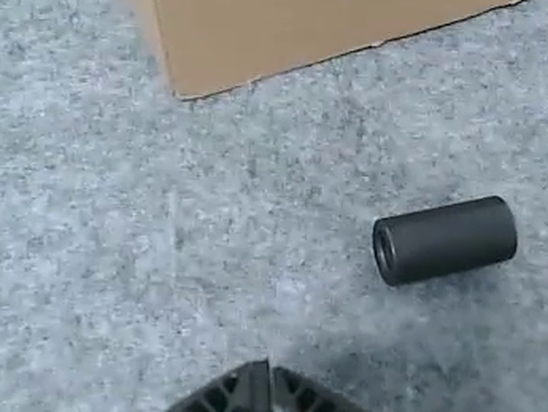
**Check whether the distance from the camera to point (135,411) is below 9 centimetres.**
no

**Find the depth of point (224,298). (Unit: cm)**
19.0

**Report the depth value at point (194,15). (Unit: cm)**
19.7

